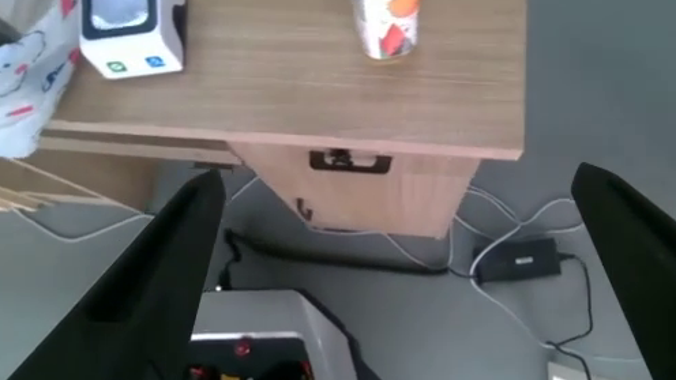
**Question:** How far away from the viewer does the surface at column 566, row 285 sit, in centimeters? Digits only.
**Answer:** 114

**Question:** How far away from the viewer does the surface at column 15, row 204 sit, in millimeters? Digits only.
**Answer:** 1285

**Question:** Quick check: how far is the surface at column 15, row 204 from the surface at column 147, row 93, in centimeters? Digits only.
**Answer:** 103

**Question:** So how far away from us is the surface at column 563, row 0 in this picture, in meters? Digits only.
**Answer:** 1.36

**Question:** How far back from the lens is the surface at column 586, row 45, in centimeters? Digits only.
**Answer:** 131

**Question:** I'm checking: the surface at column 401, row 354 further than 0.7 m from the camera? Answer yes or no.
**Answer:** yes

